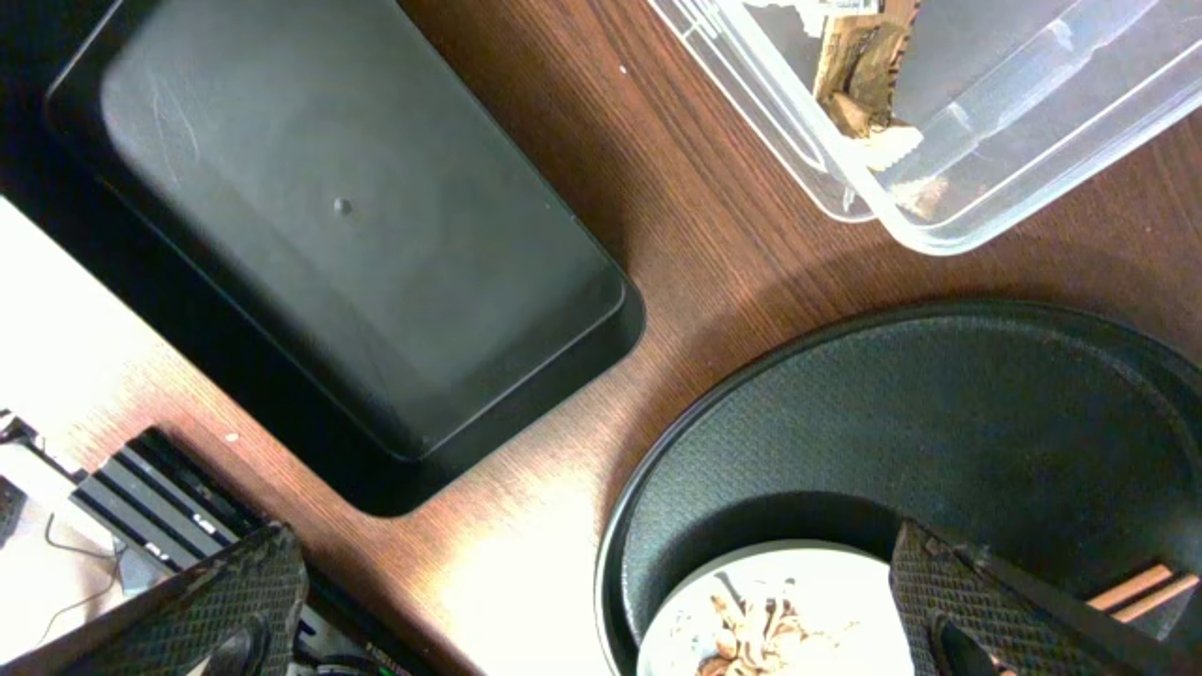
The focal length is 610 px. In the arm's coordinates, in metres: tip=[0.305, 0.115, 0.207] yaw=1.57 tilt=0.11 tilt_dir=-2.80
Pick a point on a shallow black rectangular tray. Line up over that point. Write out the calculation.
Shallow black rectangular tray: at (369, 271)
Spot straight below the gripper: (616, 262)
Error right in the image ≈ -0.125 m
Error up in the image ≈ -0.010 m
Image right, in the arm's axes = (cos(yaw), sin(yaw)) = (cos(1.57), sin(1.57)) = (0.001, 1.000)
Image up, in the arm's axes = (-sin(yaw), cos(yaw)) = (-1.000, 0.001)
Move = error right × image right + error up × image up = -0.125 × (0.001, 1.000) + (-0.010) × (-1.000, 0.001) = (0.010, -0.125) m
New position = tip + move = (0.305, 0.115) + (0.010, -0.125) = (0.315, -0.010) m
Length of the move = √(0.010² + (-0.125)²) = 0.125 m
Lined up before moving (within 0.02 m)? 0.125 ≥ 0.02, so no
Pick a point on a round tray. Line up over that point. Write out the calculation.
Round tray: at (990, 419)
Spot straight below the gripper: (616, 262)
Error right in the image ≈ 0.200 m
Error up in the image ≈ -0.085 m
Image right, in the arm's axes = (cos(yaw), sin(yaw)) = (cos(1.57), sin(1.57)) = (0.001, 1.000)
Image up, in the arm's axes = (-sin(yaw), cos(yaw)) = (-1.000, 0.001)
Move = error right × image right + error up × image up = 0.200 × (0.001, 1.000) + (-0.085) × (-1.000, 0.001) = (0.085, 0.200) m
New position = tip + move = (0.305, 0.115) + (0.085, 0.200) = (0.390, 0.315) m
Length of the move = √(0.085² + 0.200²) = 0.217 m
Lined up before moving (within 0.02 m)? 0.217 ≥ 0.02, so no
